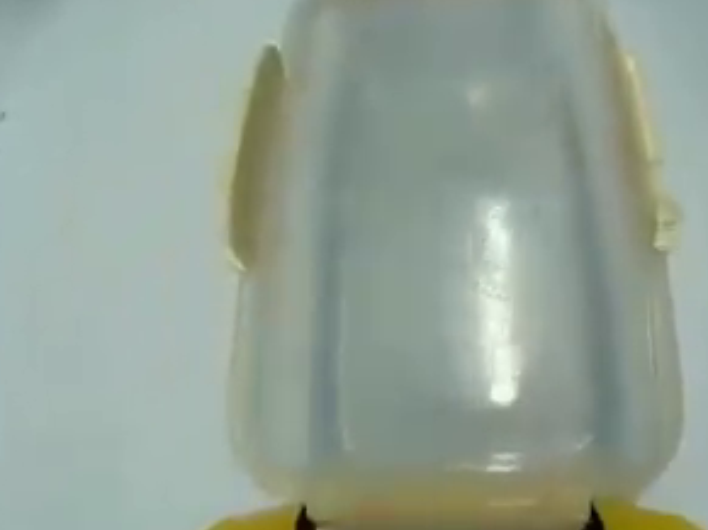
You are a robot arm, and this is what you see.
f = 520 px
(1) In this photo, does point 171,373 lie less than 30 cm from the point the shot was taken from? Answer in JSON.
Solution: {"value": true}
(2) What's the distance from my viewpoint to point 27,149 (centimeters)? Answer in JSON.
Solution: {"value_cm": 29.5}
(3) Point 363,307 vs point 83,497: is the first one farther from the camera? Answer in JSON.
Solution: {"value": false}
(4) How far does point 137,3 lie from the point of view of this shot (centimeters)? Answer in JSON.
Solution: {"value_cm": 31.7}
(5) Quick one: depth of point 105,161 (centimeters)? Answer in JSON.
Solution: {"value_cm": 26.3}
